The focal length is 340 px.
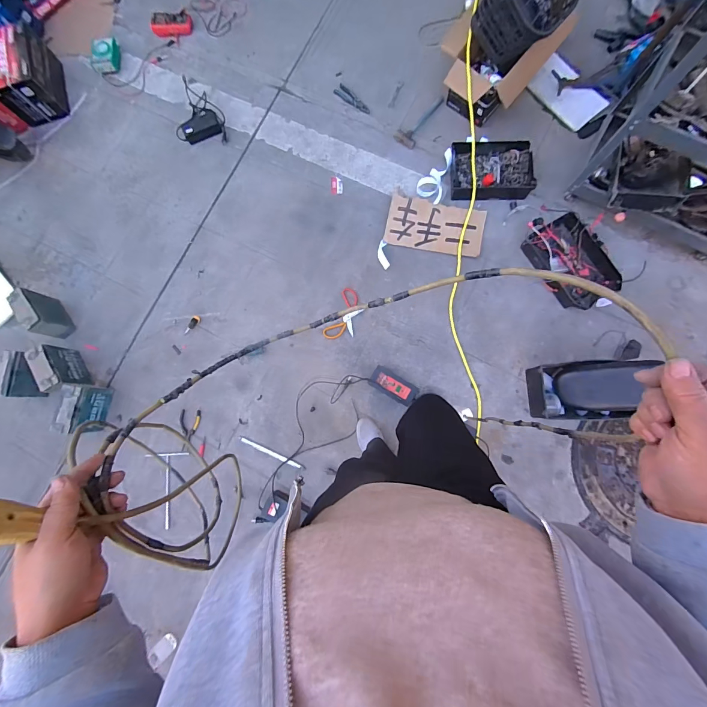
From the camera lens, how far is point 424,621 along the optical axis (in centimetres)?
17.7

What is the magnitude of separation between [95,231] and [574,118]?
2.053m

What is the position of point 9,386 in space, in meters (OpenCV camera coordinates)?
(-1.185, 0.115, 1.162)

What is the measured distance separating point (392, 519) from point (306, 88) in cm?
184.8

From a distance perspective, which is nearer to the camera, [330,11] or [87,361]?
[87,361]

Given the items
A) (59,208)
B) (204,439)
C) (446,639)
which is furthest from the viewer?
(59,208)

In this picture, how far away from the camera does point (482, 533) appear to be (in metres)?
0.216

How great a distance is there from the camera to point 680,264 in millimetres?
1320

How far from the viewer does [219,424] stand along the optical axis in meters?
1.285

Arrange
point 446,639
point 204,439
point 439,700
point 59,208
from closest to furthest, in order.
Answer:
point 439,700 < point 446,639 < point 204,439 < point 59,208

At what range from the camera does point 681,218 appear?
48.87 inches

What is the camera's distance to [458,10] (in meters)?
1.477

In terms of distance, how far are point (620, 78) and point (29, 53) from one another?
2.457 metres

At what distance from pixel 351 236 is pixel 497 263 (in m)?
0.595

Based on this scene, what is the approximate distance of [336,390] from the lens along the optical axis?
1.281 meters

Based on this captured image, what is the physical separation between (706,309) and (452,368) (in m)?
1.044

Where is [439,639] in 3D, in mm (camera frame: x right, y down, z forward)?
(43, 144, 170)

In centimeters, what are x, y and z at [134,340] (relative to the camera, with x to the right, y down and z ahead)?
(-86.3, -5.1, 132.5)

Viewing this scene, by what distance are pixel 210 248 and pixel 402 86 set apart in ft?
3.617

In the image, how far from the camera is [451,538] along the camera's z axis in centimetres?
21.4

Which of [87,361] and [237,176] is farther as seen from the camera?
[237,176]

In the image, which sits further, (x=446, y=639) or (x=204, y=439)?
(x=204, y=439)

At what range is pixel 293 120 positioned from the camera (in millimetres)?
1494
